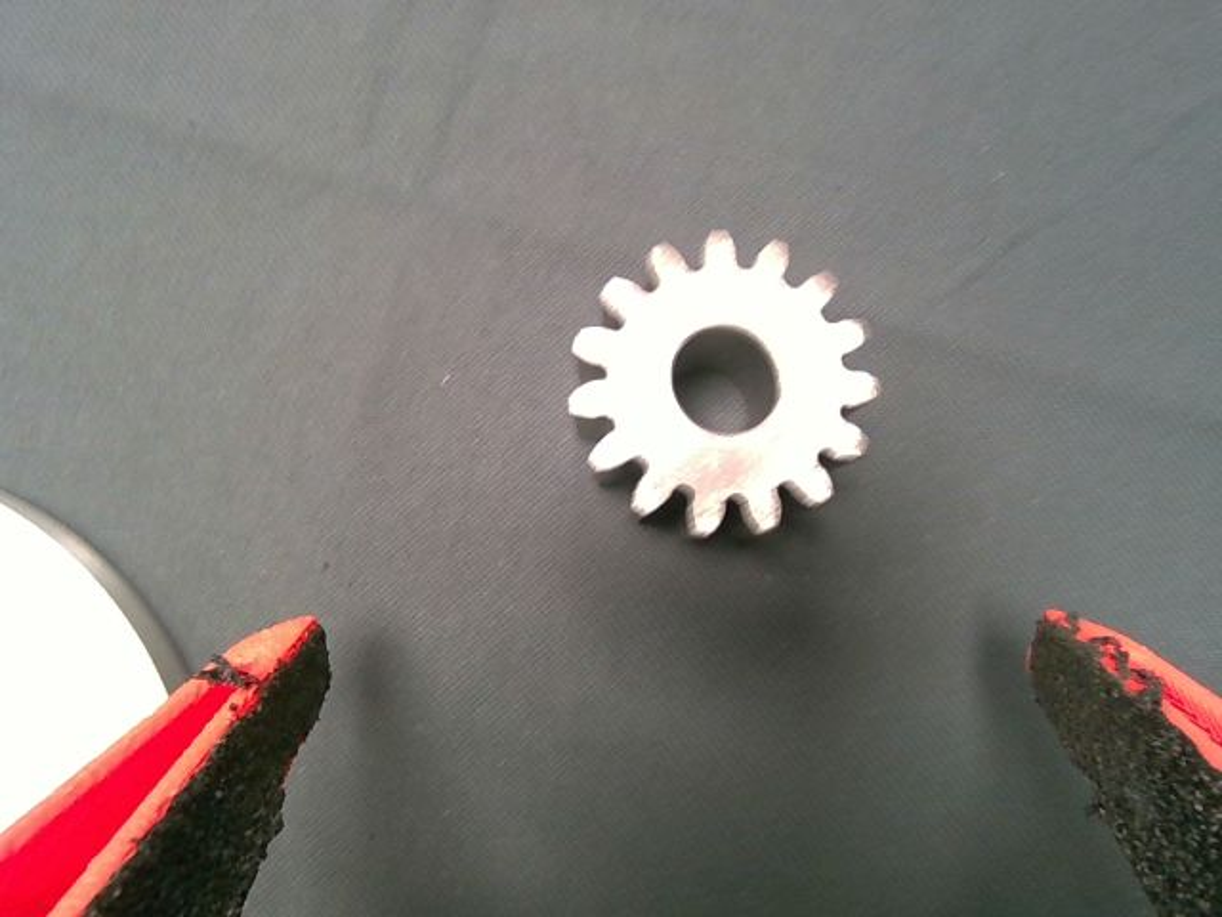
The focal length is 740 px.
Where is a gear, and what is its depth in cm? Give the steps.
Location: (722, 297)
Opposite edges: (692, 270), (757, 532)
Size in the image = sqrt((757 - 692)^2 + (532 - 270)^2) = 270 px
Physical size: about 4.0 cm
Depth = focal length * physical size / size in the image = 740 * 4.0 / 270 = 11.0 cm
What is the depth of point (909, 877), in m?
0.12
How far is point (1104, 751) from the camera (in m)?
0.08
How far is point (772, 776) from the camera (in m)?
0.12
